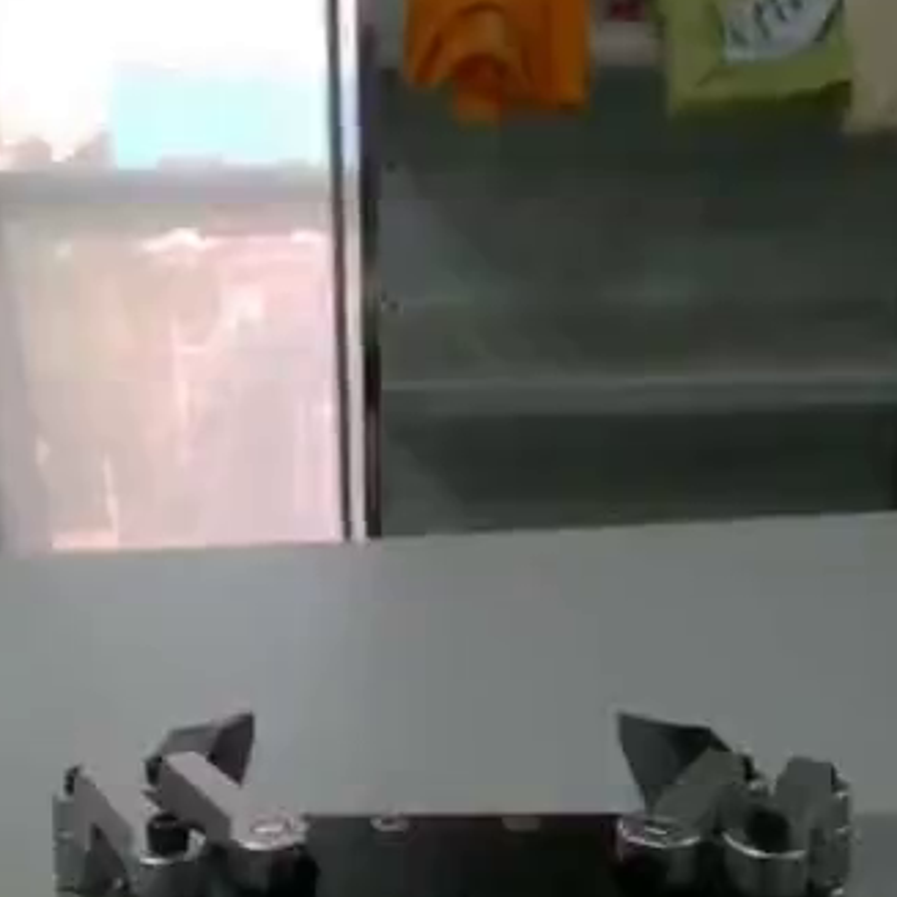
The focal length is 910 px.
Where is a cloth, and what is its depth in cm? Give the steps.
Position in the image: (495, 45)
Edges: (407, 58), (588, 58)
Size in pixels = 588 − 407 = 181 px
Physical size ≈ 18.0 cm
Distance from the camera = focal length × physical size ÷ size in pixels = 910 × 18.0 ÷ 181 = 90.5 cm
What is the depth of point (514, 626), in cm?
40.3
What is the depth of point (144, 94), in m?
1.43
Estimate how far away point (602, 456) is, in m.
1.42
